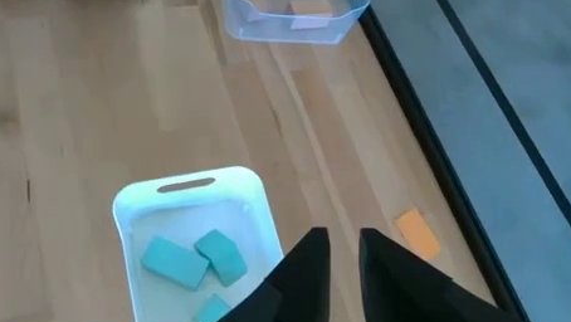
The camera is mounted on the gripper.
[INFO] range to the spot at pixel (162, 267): 400 millimeters.
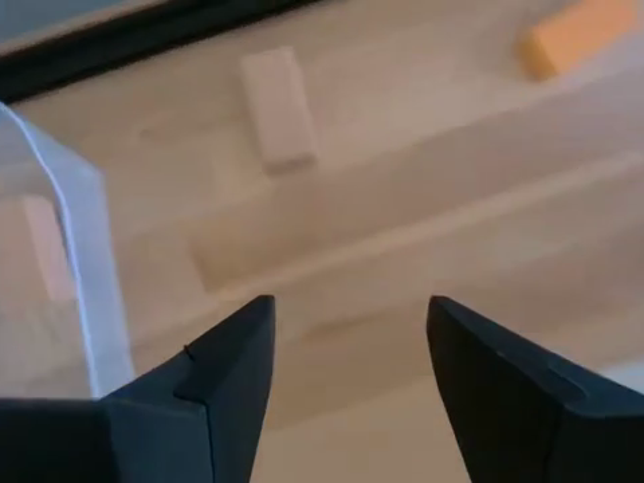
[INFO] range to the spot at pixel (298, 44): 280 millimeters.
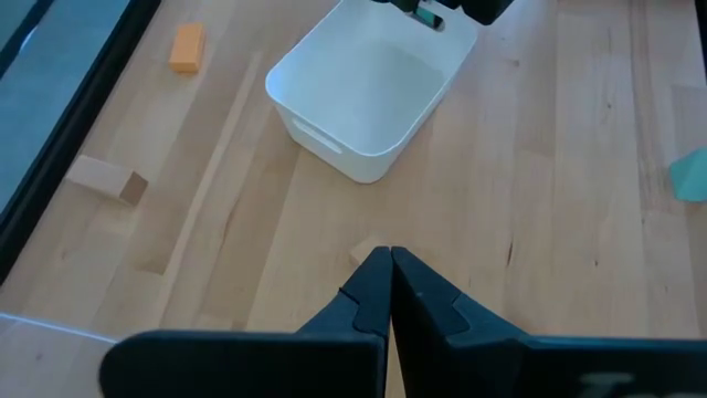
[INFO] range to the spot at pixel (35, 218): 371 millimeters.
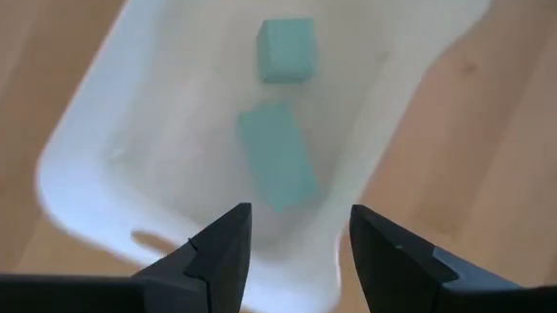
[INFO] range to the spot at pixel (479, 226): 271 millimeters.
